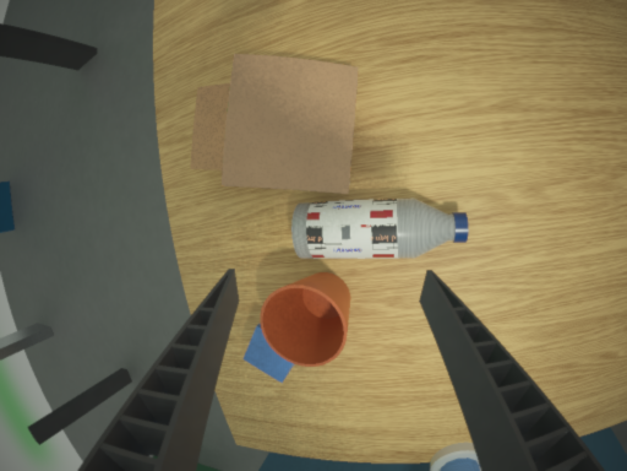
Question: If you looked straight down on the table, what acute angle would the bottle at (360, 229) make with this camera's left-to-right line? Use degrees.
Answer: 4°

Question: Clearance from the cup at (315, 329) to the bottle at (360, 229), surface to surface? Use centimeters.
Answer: 2.0 centimetres

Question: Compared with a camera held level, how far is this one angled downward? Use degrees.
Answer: 70°

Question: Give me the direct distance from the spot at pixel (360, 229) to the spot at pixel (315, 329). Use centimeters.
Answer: 13.7 centimetres

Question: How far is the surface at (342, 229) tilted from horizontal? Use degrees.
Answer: 7°

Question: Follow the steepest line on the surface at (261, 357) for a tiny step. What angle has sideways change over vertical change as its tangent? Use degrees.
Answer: 90°

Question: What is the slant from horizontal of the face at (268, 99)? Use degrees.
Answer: 27°

